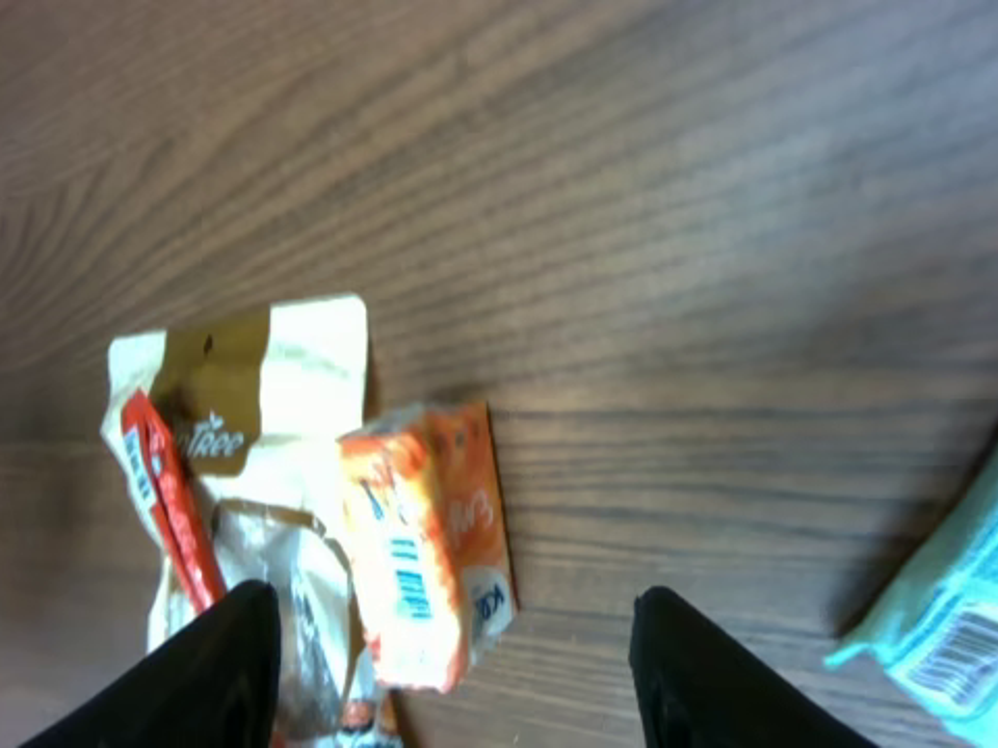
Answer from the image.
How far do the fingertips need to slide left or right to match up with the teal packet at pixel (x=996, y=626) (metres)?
0.112 m right
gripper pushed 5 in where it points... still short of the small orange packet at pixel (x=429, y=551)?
no
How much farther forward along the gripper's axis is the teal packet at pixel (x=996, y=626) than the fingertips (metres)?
roughly 0.034 m
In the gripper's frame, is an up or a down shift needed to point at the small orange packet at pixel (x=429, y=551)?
down
